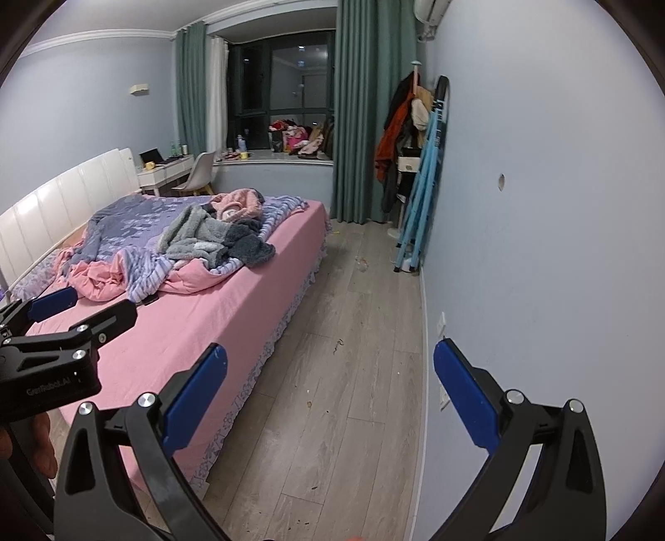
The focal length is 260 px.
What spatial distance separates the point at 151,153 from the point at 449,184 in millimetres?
3055

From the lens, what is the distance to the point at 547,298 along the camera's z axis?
0.332m

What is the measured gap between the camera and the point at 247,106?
2839 mm

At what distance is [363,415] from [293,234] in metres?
0.965

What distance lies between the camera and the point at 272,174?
257.1cm

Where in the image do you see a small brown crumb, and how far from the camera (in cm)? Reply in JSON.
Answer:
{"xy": [309, 403], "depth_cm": 104.7}

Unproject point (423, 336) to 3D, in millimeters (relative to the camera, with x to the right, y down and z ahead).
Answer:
(543, 342, 1359)

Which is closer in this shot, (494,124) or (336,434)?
(494,124)

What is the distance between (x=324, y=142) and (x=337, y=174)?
37.4 centimetres

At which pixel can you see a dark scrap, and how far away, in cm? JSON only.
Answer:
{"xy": [339, 343], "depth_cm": 134.2}

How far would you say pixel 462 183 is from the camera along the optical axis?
0.956 m

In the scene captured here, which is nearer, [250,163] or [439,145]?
[439,145]

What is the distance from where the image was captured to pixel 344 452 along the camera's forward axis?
0.856 metres

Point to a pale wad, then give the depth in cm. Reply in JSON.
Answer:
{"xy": [365, 263], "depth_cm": 197.5}

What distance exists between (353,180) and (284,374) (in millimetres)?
1856

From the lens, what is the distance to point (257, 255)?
3.418 feet

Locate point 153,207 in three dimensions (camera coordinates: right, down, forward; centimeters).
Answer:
(-154.4, -61.7, 178.5)

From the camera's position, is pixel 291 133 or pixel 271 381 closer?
pixel 271 381

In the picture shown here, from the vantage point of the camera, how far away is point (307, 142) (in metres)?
2.549

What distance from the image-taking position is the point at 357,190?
235.5 cm
